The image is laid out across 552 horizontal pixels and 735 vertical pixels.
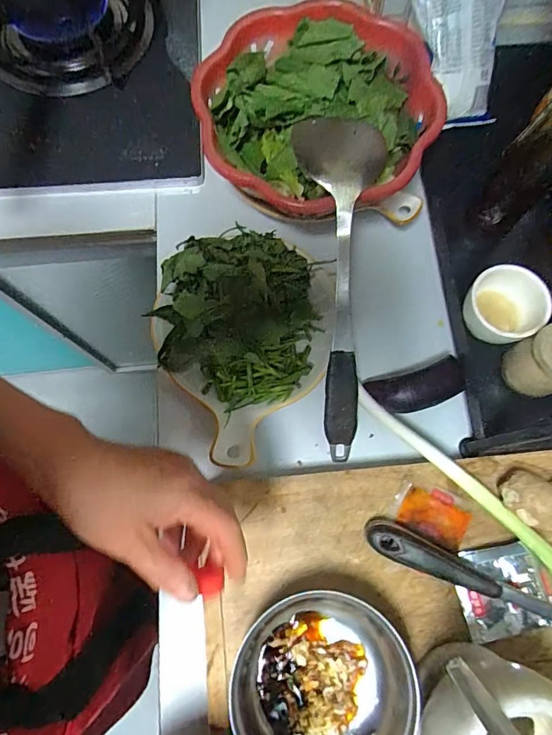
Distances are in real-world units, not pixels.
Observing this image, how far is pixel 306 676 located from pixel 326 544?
0.10 m

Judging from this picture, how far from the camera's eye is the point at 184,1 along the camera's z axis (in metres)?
0.75

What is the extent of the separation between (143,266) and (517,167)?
47.5cm

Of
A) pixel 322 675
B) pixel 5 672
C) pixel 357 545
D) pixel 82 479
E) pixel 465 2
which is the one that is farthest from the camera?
pixel 465 2

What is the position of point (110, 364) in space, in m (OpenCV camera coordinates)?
(-0.405, -0.008, 1.076)

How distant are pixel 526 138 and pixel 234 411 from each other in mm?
361

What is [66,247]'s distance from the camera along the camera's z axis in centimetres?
55.5

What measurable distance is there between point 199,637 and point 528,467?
374mm

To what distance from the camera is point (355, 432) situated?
44.8cm

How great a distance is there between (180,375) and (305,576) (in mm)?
222

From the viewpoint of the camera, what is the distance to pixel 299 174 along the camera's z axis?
421 millimetres

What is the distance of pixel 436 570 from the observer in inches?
14.55

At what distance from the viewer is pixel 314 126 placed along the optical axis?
1.459 ft

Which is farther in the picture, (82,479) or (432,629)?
(432,629)

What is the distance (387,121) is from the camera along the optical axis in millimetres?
455

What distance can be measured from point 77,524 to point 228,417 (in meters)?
0.21

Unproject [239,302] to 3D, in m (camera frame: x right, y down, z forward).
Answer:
(-0.034, -0.061, 0.412)

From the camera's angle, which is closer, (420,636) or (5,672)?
(5,672)

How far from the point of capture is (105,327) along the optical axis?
0.86m

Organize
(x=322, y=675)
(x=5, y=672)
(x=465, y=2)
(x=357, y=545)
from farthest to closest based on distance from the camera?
(x=465, y=2), (x=357, y=545), (x=322, y=675), (x=5, y=672)

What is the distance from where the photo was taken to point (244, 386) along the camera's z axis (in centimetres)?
43.5

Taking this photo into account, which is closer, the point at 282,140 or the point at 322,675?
the point at 322,675

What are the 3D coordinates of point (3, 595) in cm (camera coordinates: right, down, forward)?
(-17.9, 15.0, 28.8)
